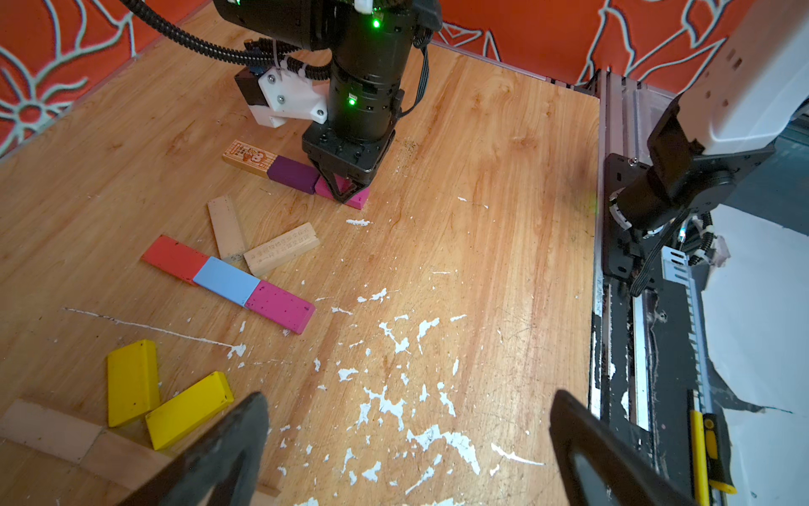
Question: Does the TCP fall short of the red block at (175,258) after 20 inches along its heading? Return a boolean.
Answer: false

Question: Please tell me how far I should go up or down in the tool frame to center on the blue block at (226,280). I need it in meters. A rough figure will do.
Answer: 0.07 meters down

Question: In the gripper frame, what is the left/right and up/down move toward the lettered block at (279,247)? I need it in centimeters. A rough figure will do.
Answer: 14 centimeters left, 5 centimeters down

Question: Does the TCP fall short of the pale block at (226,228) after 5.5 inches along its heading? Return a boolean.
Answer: true

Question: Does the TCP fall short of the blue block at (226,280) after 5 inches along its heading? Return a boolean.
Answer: true

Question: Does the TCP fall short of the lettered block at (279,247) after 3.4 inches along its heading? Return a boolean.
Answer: true

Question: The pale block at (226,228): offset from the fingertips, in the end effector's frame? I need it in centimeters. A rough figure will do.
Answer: 20 centimeters left, 4 centimeters down, 23 centimeters forward

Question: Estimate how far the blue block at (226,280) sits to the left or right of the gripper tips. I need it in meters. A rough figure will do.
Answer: 0.19 meters left

